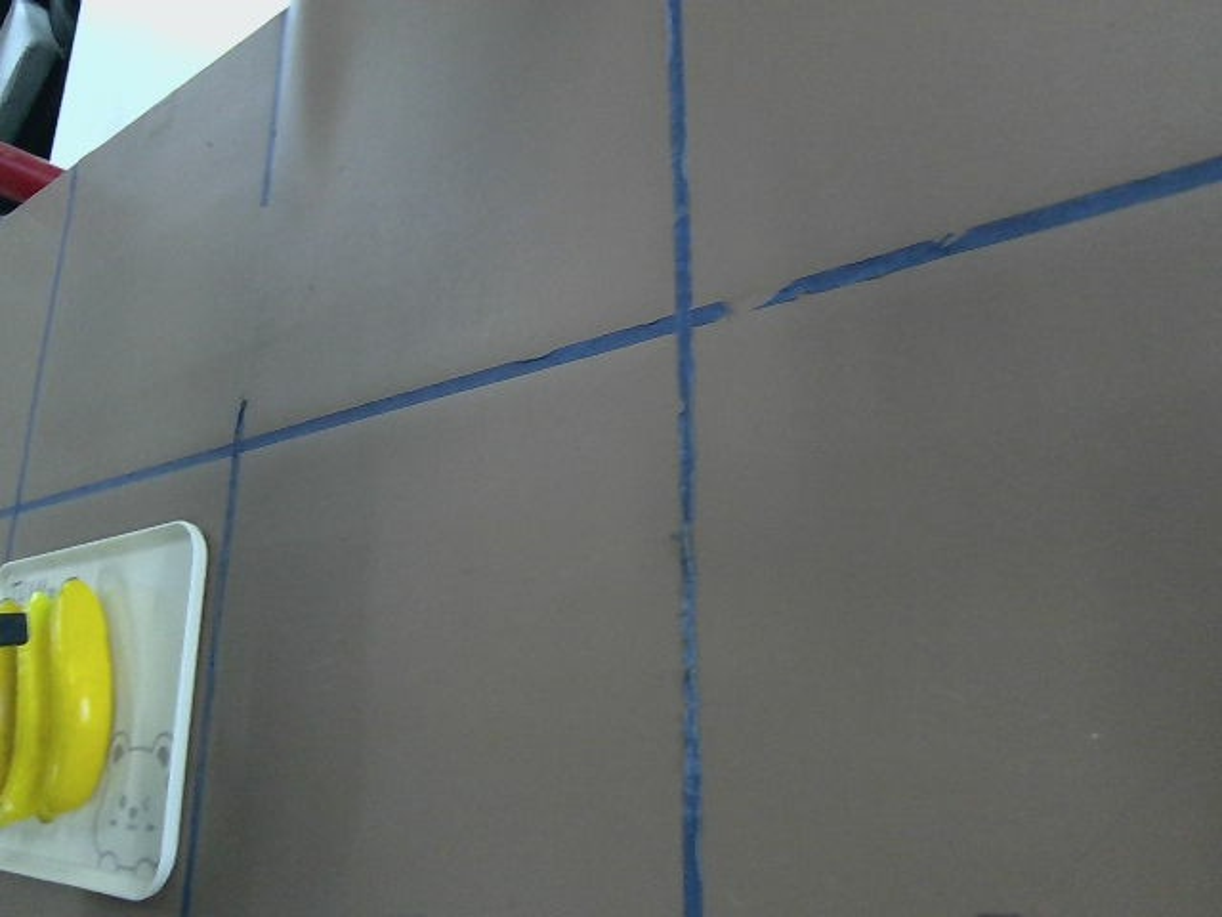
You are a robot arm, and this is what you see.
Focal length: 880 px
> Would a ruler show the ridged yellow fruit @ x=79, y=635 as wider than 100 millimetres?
no
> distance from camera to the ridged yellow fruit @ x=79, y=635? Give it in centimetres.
The distance from the camera to the ridged yellow fruit @ x=79, y=635 is 70.2 centimetres.
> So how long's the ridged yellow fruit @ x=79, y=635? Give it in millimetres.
The object referred to as the ridged yellow fruit @ x=79, y=635 is roughly 176 millimetres long.
